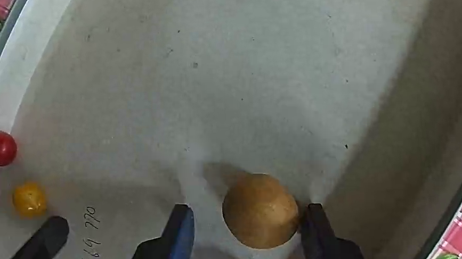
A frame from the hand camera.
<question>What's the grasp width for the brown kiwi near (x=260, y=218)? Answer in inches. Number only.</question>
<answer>1.1</answer>
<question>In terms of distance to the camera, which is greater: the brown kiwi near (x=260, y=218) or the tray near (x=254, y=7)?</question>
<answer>tray</answer>
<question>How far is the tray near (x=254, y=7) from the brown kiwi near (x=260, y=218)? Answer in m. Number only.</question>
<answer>0.087</answer>
